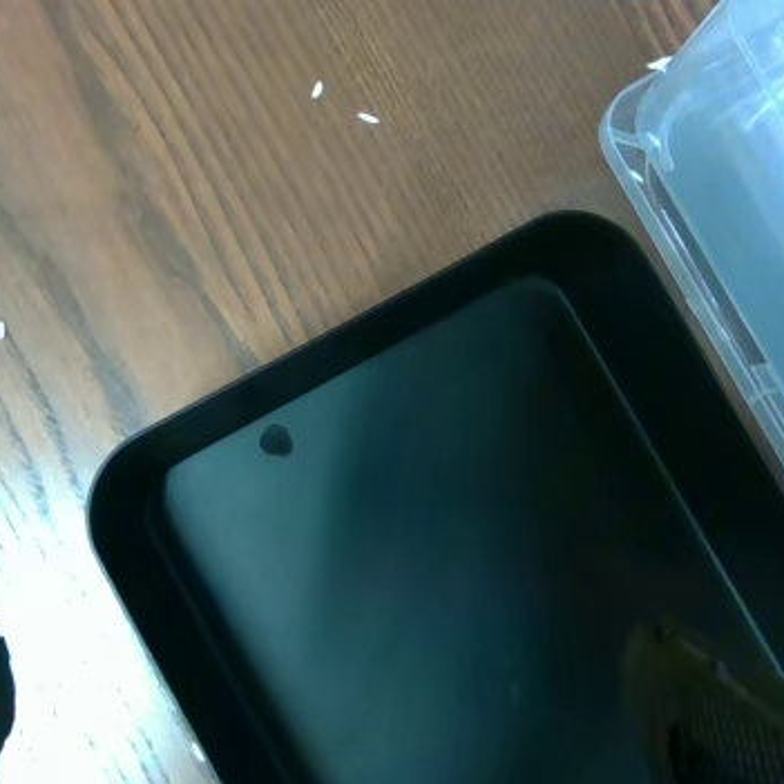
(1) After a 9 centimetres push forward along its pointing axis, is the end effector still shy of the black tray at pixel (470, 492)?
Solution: Yes.
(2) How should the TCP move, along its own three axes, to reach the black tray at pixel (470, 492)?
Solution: Right by 0.055 metres / down by 0.068 metres / forward by 0.145 metres.
